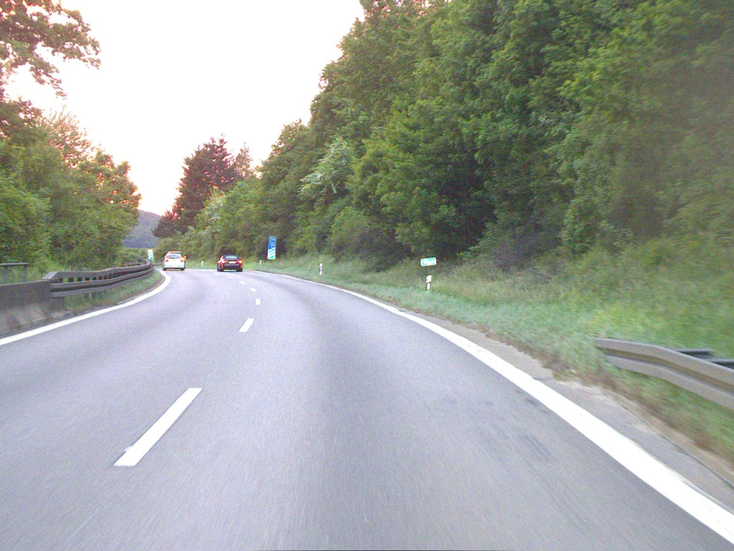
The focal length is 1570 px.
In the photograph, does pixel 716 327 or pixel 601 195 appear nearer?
pixel 716 327

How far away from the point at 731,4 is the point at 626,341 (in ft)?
38.9

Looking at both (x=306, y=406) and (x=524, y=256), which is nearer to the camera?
(x=306, y=406)

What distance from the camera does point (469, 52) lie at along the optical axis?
63.5 m

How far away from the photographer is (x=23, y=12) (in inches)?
1675

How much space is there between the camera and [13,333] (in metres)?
26.8

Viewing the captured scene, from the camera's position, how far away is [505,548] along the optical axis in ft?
27.6

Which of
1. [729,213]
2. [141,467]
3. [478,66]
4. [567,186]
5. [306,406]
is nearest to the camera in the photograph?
[141,467]

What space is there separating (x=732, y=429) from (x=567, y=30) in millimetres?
43273

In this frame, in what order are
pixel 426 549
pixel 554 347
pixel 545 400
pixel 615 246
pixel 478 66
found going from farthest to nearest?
pixel 478 66 > pixel 615 246 > pixel 554 347 > pixel 545 400 > pixel 426 549

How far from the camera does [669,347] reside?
16657mm

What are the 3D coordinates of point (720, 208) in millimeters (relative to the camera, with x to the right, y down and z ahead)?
(7360, -1390, 32684)

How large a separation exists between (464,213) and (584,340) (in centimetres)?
4530

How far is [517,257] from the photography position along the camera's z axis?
55.5 metres

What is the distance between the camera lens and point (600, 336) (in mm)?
21413

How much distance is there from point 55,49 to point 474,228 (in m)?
28.5

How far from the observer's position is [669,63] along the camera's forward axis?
36.1 meters

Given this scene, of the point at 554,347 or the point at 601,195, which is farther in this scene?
the point at 601,195

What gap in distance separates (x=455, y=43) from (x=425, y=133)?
165 inches

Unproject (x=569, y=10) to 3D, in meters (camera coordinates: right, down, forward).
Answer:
(7.28, -9.46, 56.48)

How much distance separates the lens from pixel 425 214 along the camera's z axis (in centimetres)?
6864

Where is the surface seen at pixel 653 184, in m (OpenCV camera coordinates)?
(7.77, -2.44, 42.56)

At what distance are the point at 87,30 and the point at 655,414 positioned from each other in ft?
108
